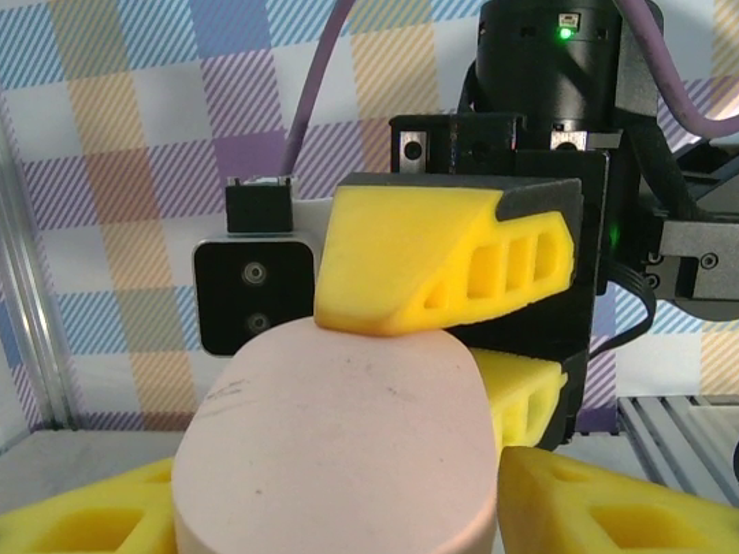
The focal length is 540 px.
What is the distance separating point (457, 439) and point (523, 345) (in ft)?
0.284

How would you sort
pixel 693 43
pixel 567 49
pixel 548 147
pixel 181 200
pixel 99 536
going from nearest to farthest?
1. pixel 99 536
2. pixel 548 147
3. pixel 567 49
4. pixel 693 43
5. pixel 181 200

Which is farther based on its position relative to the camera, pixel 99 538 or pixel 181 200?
pixel 181 200

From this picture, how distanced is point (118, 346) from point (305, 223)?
0.631 metres

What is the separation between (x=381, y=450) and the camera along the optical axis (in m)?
0.063

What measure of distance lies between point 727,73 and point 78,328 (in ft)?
2.683

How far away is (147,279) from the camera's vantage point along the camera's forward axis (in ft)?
2.257

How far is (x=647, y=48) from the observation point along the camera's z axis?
191mm

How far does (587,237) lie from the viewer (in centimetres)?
14.3

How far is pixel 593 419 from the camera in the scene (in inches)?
24.56

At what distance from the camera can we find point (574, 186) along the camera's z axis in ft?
0.401

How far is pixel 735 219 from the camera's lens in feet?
0.660

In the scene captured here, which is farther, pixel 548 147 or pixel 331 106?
pixel 331 106

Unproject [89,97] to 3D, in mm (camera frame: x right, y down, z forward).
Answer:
(-337, -216, 636)

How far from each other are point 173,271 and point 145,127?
0.178m

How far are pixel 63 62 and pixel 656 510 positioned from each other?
2.455 feet

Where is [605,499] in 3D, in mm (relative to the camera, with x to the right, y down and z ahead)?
(30, 28, 68)

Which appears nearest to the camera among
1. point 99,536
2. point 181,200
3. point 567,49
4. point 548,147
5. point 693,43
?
point 99,536

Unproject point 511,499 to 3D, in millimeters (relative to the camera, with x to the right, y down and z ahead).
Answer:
(22, 34, 83)

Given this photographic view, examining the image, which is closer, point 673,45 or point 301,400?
point 301,400

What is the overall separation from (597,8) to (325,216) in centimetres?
12.5

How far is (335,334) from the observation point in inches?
3.45

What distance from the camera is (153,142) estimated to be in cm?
63.8
